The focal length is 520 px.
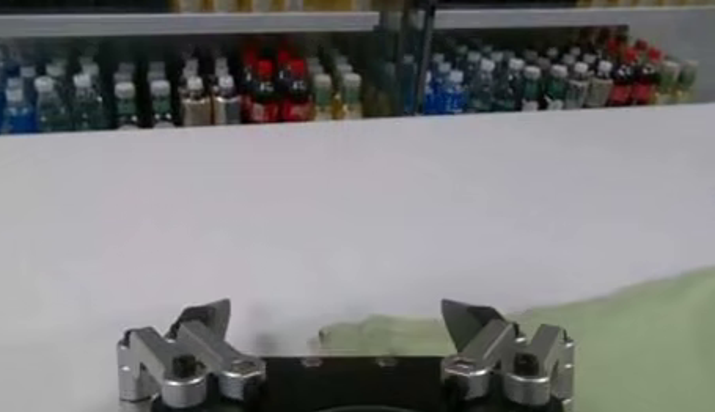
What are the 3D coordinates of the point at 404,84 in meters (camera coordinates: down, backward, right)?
(-0.269, -1.152, 0.101)

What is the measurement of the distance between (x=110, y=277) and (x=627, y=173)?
0.384 meters

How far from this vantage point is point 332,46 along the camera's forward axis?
133.9 cm

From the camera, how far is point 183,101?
109.6cm

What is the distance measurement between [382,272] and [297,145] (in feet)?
0.466

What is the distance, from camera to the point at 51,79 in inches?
38.70

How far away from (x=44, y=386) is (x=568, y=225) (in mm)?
316

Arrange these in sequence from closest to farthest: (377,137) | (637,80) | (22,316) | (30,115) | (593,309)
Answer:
(22,316)
(593,309)
(377,137)
(30,115)
(637,80)

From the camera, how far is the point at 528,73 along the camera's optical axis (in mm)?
1347

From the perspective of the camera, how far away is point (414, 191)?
368 millimetres

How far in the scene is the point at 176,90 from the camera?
44.81 inches

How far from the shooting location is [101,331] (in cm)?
23.5

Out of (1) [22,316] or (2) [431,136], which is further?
(2) [431,136]

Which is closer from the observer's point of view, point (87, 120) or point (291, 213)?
point (291, 213)

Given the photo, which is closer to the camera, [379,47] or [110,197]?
[110,197]

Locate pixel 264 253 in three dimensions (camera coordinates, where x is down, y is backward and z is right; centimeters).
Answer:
(2.7, -29.5, -5.4)

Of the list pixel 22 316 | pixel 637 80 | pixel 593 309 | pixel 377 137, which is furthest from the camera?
pixel 637 80

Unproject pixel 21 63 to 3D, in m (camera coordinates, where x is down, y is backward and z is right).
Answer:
(-0.323, -1.094, -0.767)

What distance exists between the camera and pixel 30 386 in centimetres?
20.7

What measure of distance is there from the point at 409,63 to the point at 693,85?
38.35 inches

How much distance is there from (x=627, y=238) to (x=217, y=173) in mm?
276

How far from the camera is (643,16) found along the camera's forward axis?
4.450 ft

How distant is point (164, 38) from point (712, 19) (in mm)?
1463
